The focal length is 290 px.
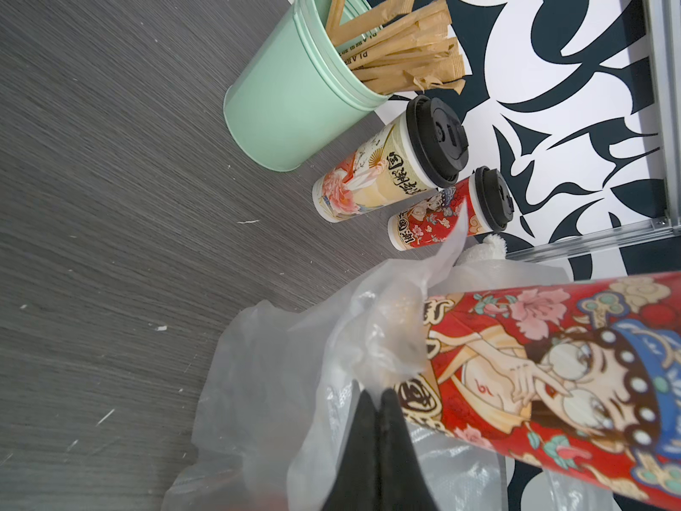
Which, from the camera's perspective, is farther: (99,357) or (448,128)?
(448,128)

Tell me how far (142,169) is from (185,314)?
11.5 centimetres

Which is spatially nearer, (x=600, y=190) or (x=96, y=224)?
(x=96, y=224)

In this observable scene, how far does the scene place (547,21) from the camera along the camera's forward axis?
0.378 m

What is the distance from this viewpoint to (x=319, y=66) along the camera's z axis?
21.8 centimetres

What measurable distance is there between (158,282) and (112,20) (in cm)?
20.9

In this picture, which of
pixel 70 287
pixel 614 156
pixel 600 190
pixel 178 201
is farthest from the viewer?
pixel 600 190

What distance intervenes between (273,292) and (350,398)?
0.727 feet

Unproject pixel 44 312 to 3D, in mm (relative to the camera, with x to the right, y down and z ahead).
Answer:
(-179, 32, 198)

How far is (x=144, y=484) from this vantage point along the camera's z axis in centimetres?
21.4

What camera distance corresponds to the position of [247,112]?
281 mm

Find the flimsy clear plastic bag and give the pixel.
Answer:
(261, 367)

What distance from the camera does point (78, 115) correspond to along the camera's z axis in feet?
0.748

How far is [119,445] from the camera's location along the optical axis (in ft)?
0.685

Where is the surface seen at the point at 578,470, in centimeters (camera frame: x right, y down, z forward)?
(6.8, 5.7, 7.6)

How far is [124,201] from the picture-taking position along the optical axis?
23.6 cm

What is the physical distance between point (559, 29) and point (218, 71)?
0.479 metres

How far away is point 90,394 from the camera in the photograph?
0.671 ft
